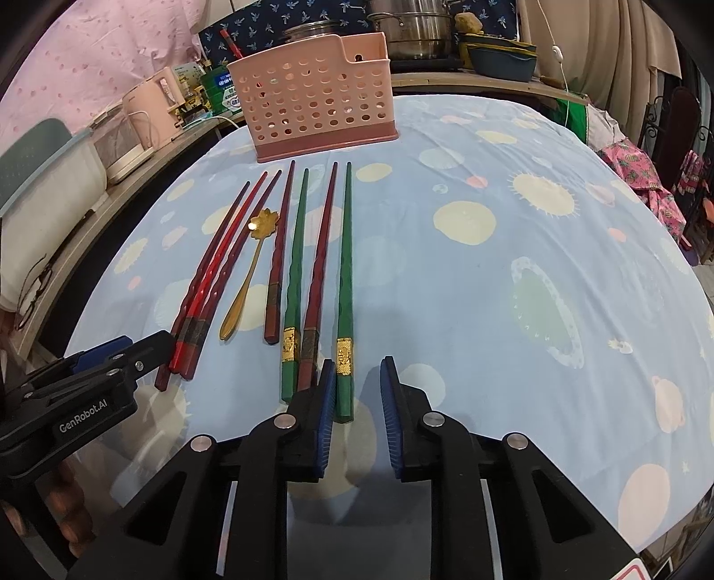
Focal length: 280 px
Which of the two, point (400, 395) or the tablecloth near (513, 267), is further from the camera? The tablecloth near (513, 267), it's more distant.
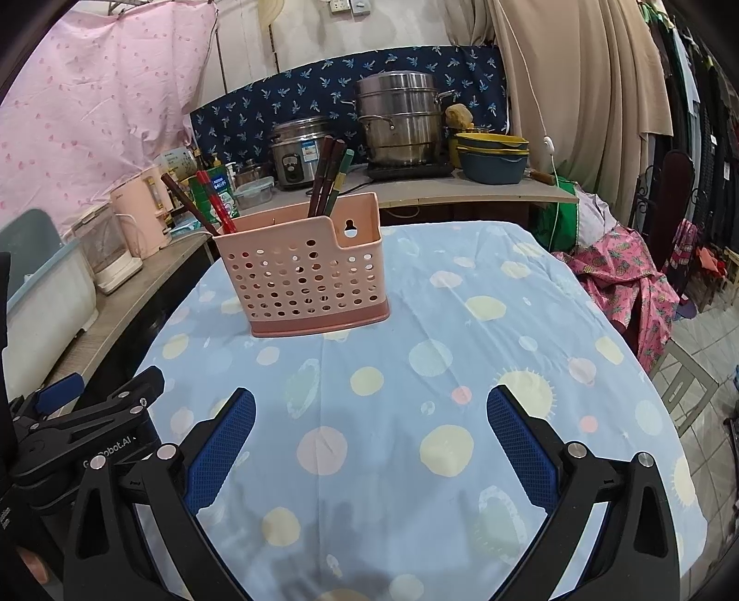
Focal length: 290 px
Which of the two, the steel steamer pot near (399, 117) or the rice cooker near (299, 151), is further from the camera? The rice cooker, it's more distant.
